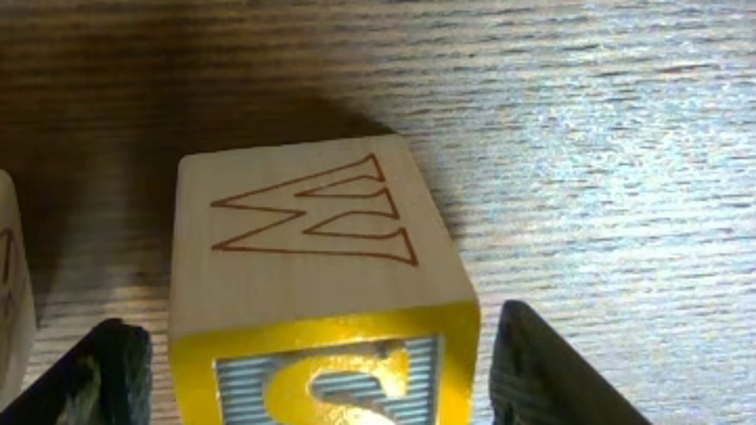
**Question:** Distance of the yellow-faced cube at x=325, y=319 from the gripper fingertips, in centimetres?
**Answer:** 3.5 centimetres

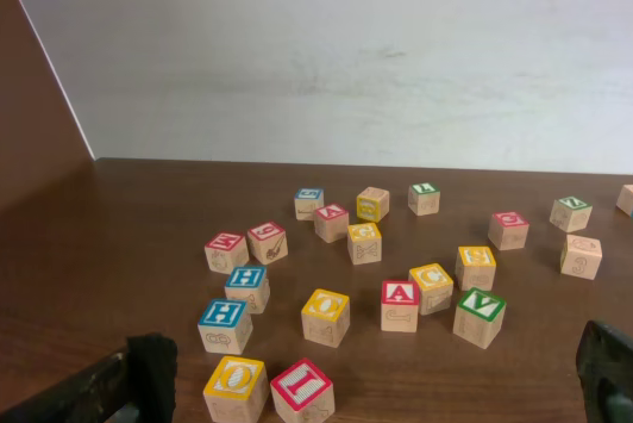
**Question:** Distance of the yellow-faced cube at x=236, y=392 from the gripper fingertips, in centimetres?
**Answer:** 18.2 centimetres

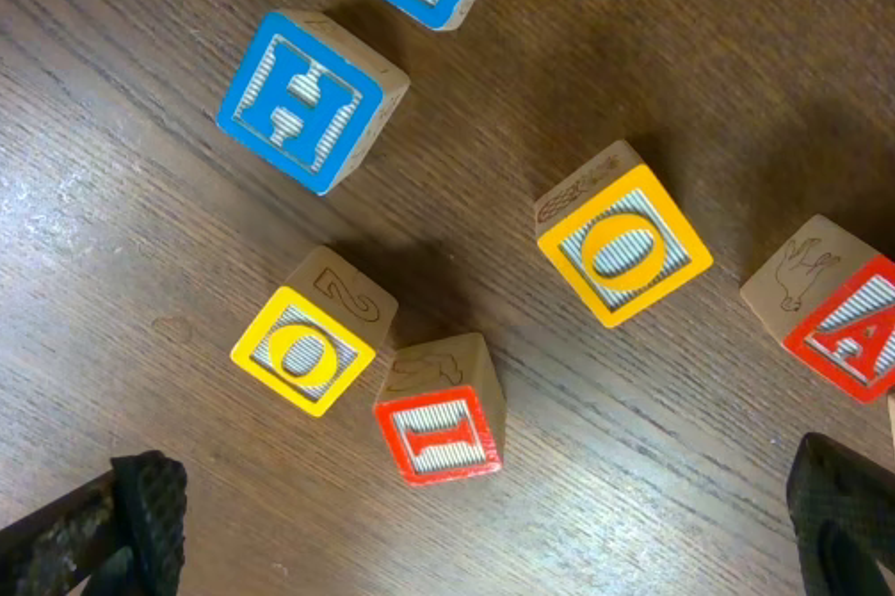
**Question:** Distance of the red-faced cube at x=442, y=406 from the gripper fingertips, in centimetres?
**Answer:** 6.1 centimetres

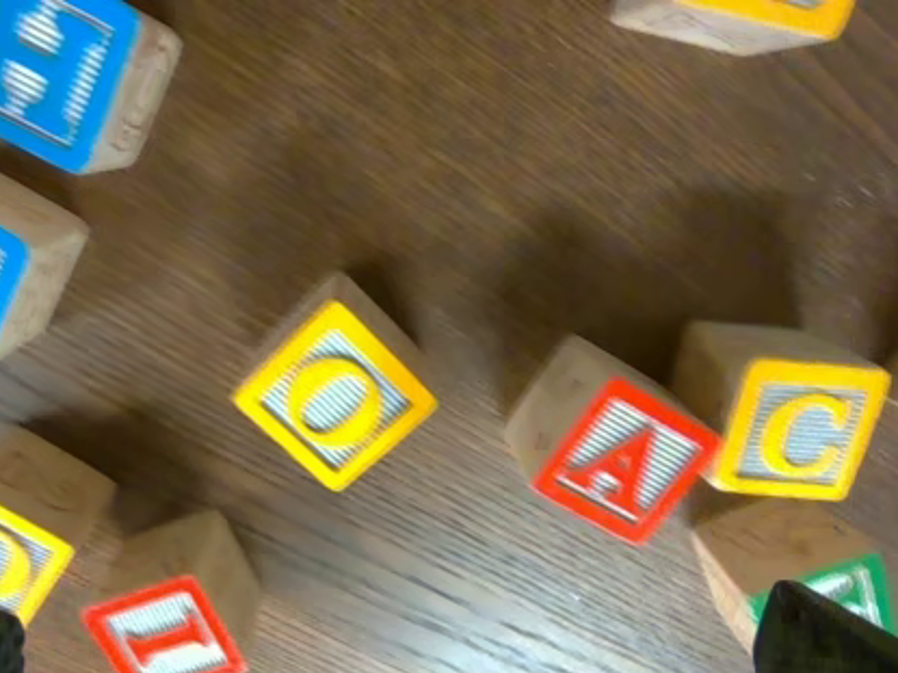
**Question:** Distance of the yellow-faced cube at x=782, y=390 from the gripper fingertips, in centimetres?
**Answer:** 10.2 centimetres

